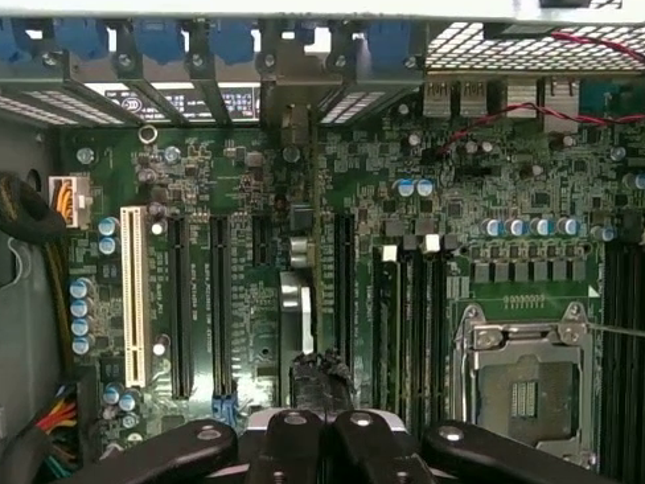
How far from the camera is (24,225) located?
18.7cm

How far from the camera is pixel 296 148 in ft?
0.84

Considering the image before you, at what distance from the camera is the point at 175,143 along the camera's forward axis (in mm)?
250

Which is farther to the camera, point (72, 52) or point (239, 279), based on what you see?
point (239, 279)

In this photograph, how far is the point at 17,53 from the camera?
13.2cm

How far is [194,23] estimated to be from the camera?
0.14 m

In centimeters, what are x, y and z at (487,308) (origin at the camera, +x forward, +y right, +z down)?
(27.6, 8.5, 3.4)

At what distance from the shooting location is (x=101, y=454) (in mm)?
254

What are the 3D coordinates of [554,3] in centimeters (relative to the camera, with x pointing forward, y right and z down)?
(11.3, 5.0, -5.2)

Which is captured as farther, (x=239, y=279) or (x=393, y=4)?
(x=239, y=279)

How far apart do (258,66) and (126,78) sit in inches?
1.49

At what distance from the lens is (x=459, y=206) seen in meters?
0.27

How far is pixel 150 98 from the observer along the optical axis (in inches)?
6.83

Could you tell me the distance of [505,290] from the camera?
10.90 inches

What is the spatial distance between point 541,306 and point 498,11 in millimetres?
203

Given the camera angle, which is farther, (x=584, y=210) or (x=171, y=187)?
(x=584, y=210)

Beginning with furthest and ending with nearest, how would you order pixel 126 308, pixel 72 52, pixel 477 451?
pixel 126 308, pixel 72 52, pixel 477 451

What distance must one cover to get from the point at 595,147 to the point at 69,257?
27.4cm

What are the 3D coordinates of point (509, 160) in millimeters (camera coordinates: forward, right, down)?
(271, 96, -42)

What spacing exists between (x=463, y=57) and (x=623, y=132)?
0.408ft

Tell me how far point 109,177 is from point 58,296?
6.2cm

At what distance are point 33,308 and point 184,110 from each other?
0.375 ft

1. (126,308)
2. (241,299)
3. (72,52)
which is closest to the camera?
(72,52)
